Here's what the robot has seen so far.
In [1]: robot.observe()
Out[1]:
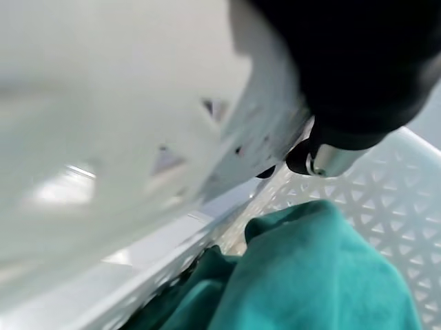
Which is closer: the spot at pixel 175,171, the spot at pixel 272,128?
The spot at pixel 175,171.
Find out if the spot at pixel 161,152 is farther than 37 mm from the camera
Yes.
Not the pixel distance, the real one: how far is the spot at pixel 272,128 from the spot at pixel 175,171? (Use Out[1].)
47 mm.
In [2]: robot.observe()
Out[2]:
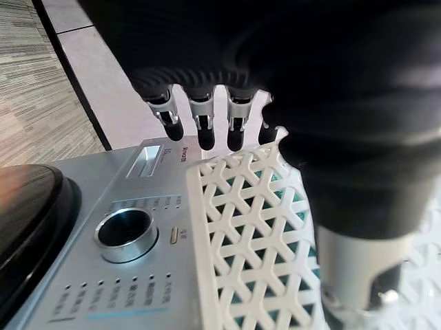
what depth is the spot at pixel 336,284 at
80 mm.
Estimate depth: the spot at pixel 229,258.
149 mm.
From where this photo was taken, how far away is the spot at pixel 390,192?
59 mm.
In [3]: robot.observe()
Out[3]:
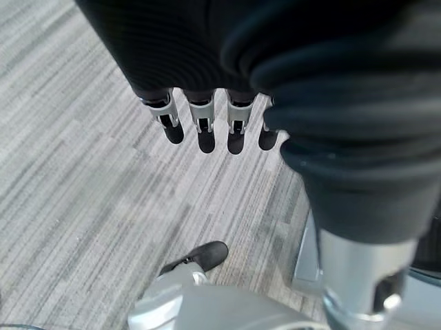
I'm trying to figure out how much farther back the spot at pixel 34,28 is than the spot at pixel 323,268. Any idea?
595 mm.
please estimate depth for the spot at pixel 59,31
701 mm.
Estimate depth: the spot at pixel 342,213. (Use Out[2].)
67 mm.
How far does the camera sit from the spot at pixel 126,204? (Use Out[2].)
277 mm.
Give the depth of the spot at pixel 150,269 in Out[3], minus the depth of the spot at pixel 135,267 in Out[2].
336 mm.
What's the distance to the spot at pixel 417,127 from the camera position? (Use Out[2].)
50 mm.
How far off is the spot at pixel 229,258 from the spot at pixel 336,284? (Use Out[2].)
80 mm.
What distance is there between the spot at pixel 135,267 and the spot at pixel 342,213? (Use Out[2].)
194 mm.
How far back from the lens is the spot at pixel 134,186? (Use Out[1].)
69 mm.
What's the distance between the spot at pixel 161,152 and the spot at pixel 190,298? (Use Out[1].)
61 mm.
